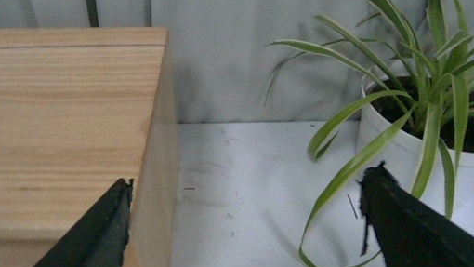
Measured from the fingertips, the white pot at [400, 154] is 15.0 inches away.
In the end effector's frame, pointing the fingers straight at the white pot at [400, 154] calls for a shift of 8.5 inches to the right and 7.5 inches down.
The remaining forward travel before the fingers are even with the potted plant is 11.5 inches.
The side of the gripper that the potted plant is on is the right.
